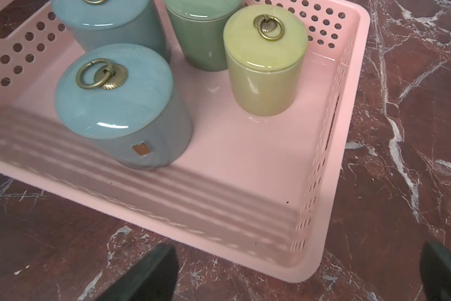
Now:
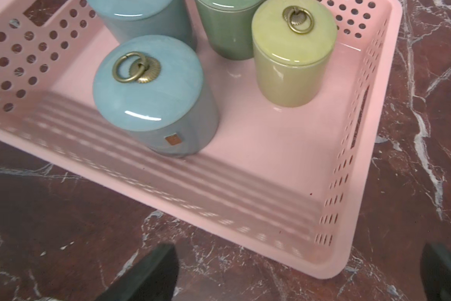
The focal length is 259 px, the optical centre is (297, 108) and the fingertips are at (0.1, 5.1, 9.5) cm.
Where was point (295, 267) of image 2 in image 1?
[269, 274]
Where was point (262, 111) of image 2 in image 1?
[237, 121]
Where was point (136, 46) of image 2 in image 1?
[103, 54]
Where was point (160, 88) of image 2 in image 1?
[126, 95]
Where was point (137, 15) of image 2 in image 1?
[106, 24]
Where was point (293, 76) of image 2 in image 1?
[267, 84]
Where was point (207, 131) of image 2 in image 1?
[179, 142]
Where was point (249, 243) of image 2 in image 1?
[224, 252]
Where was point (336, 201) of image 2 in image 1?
[310, 205]
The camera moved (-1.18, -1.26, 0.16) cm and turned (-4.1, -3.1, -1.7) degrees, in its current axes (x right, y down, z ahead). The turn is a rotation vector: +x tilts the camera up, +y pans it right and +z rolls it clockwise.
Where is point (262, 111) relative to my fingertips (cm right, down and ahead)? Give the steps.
Match in image 1: (237, 121)
Lens distortion: small, but non-square pixels can throw off triangulation
Depth ≈ 29.6 cm
Right of the camera = (x - centre x) × depth / focal length = (262 - 297) × 29.6 / 259 = -4.0 cm
Down from the camera = (y - centre y) × depth / focal length = (111 - 108) × 29.6 / 259 = 0.3 cm
From the fingertips = (right, down, depth) - fingertips = (-4.0, 0.3, 29.6) - (0.1, 5.1, 9.5) = (-4.1, -4.8, 20.1) cm
Is that point where the fingertips would close? no
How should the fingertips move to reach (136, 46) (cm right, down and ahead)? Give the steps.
Match in image 1: (103, 54)
Lens distortion: small
Without the rotation = (103, 54) rotated by (4.1, 3.1, 1.7) degrees = (123, 31)
Parallax in y = 31 - 46 = -15 px
Pixels from centre = 31 - 108 = -77 px
Depth = (focal length × move down - pixels from centre × move ahead) / parallax = (259 × (-1.26) - (-77) × 0.16) / (-15) = (-326.34 - (-12.32)) / (-15) = -314.02 / (-15) = 20.9 cm
Right of the camera ≈ -13.1 cm
Down from the camera ≈ -4.7 cm
From the fingertips = (right, down, depth) - fingertips = (-13.1, -4.7, 20.9) - (0.1, 5.1, 9.5) = (-13.2, -9.8, 11.4) cm
Is that point where the fingertips would close? no
